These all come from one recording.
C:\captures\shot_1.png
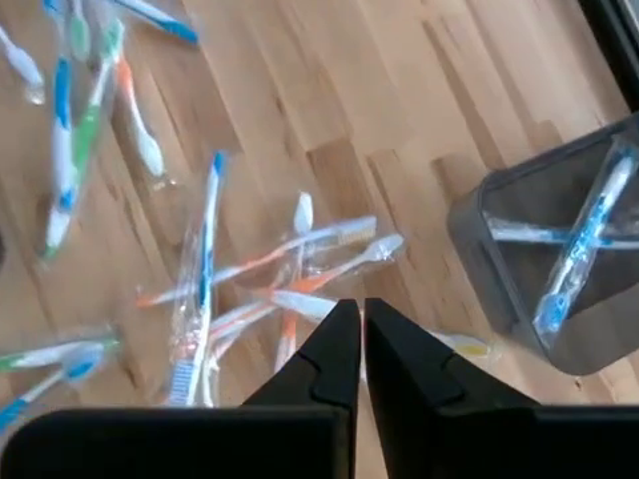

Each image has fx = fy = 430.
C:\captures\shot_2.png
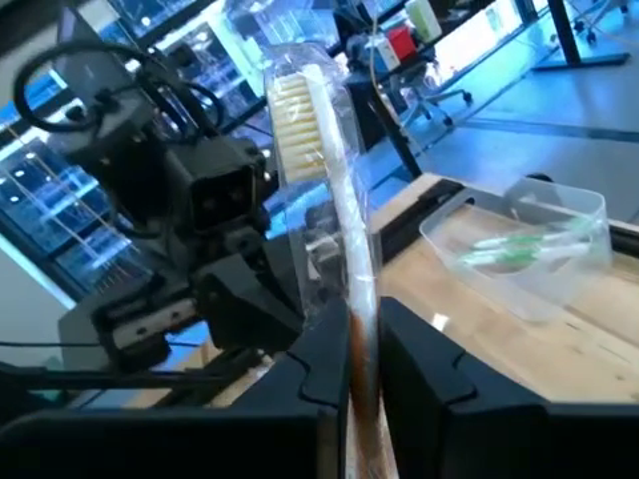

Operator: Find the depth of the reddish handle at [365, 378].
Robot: 9.1 centimetres, roughly.
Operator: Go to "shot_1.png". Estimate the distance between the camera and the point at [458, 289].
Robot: Its depth is about 33.8 centimetres.
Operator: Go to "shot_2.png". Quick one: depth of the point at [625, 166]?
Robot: Roughly 188.2 centimetres from the viewpoint.
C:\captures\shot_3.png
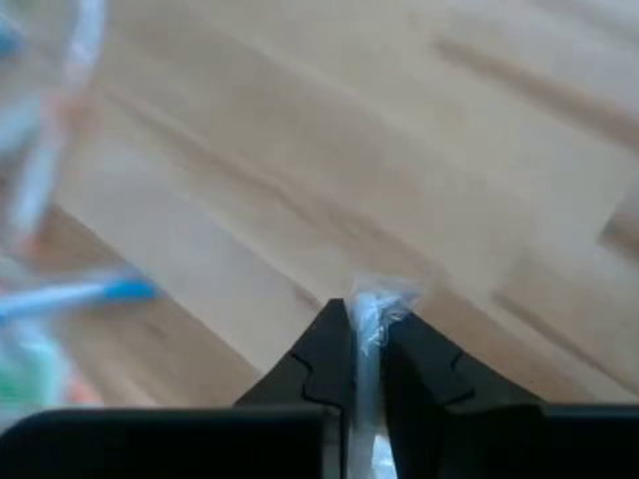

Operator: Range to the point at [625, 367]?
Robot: Close to 17.3 centimetres.
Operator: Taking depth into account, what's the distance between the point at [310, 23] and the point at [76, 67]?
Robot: Somewhere around 14.6 centimetres.
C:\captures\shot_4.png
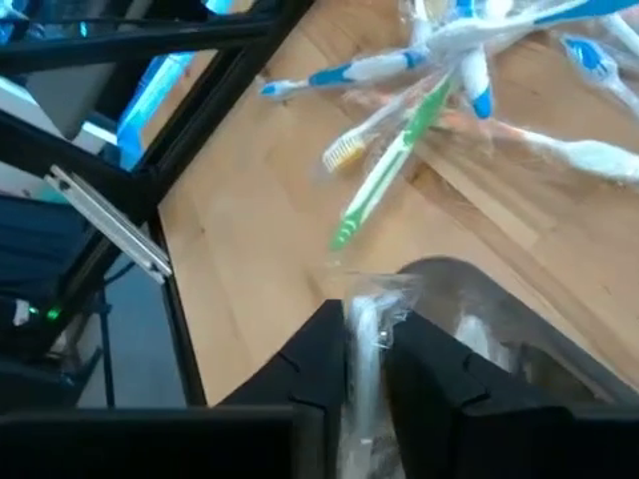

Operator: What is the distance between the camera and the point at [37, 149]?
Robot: The camera is 40.2 centimetres from the point at [37, 149].
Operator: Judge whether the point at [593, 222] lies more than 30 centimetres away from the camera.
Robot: No.
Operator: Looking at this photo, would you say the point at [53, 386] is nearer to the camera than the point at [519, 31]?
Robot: No.
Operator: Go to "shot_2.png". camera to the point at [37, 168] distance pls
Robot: Somewhere near 327.8 centimetres.
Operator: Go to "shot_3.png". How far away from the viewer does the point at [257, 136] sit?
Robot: The depth is 22.9 centimetres.
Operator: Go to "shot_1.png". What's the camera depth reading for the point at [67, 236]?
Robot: Estimated at 32.3 centimetres.
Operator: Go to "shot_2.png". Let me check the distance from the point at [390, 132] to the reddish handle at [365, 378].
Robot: Somewhere around 274.6 centimetres.
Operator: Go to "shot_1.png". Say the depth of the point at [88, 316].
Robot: Estimated at 31.9 centimetres.
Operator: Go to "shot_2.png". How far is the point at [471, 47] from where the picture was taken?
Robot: Around 371.6 centimetres.
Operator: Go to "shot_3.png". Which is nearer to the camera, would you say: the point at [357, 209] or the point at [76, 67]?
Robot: The point at [357, 209] is nearer the lens.
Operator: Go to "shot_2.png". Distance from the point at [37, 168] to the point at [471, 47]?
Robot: I'd say 368.6 centimetres.
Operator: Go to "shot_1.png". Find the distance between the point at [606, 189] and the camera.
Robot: 32.8 centimetres from the camera.
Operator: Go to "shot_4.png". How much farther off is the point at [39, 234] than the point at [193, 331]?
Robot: Approximately 235.2 centimetres.
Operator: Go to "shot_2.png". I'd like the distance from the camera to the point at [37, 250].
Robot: 341.3 centimetres.
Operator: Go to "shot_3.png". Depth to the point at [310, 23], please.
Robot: About 23.5 centimetres from the camera.
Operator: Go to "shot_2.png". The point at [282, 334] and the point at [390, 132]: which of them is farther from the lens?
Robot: The point at [390, 132] lies farther out.
